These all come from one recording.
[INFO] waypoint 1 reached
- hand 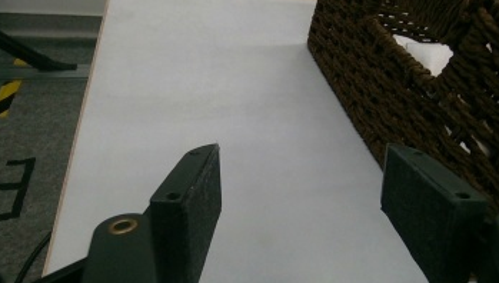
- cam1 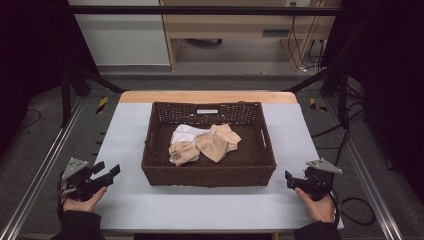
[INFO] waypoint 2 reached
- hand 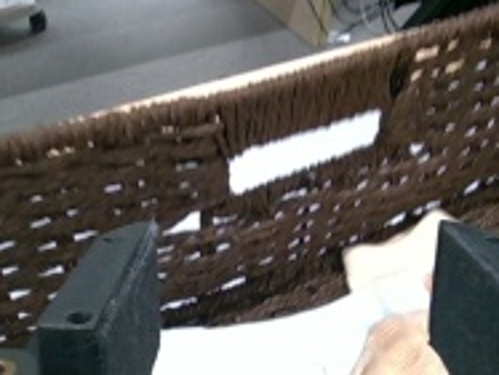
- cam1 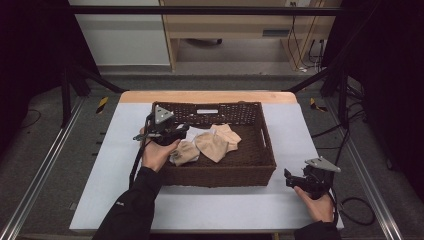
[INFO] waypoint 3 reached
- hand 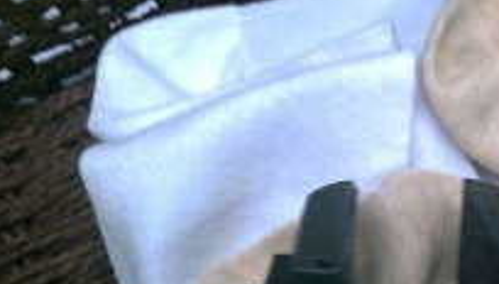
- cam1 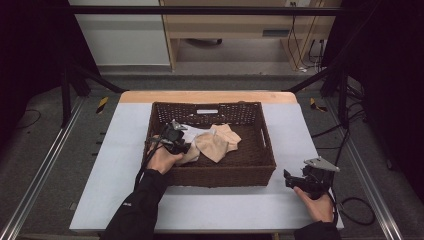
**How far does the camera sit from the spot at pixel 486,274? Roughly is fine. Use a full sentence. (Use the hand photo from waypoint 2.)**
The distance from the camera to the spot at pixel 486,274 comes out to 9 centimetres.

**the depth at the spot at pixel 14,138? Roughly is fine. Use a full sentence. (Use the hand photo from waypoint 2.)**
Relative to the camera, the spot at pixel 14,138 sits at a depth of 18 centimetres.

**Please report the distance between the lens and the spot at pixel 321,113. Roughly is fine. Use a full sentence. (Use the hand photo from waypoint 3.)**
The estimated depth of the spot at pixel 321,113 from the camera is 13 centimetres.

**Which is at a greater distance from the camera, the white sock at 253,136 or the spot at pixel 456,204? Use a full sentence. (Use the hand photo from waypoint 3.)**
Between the white sock at 253,136 and the spot at pixel 456,204, the more distant from the lens is the white sock at 253,136.

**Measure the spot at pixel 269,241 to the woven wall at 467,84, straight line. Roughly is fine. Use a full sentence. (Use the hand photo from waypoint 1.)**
As the crow flies, the spot at pixel 269,241 to the woven wall at 467,84 is 13 centimetres.

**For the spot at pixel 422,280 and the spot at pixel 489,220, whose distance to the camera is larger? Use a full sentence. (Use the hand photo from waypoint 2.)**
Between the spot at pixel 489,220 and the spot at pixel 422,280, the one that lies farther from the camera is the spot at pixel 489,220.

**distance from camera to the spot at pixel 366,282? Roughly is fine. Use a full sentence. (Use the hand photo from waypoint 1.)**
The z-distance from the camera to the spot at pixel 366,282 is 16 centimetres.

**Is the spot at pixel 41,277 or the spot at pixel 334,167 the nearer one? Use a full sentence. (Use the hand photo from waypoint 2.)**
Comparing the spot at pixel 41,277 and the spot at pixel 334,167, the smaller distance from the camera belongs to the spot at pixel 41,277.

